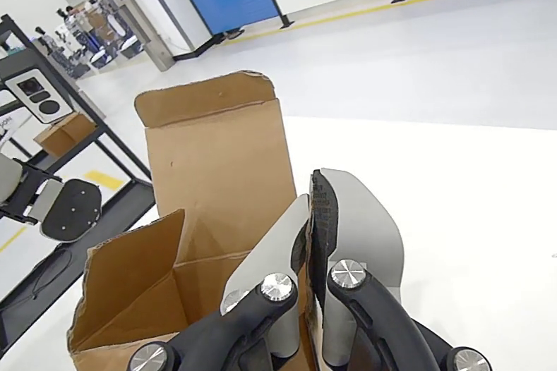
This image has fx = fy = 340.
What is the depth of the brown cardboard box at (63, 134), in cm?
112.9
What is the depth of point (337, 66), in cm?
228.9
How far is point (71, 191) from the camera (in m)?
0.30
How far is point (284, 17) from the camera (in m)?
3.38
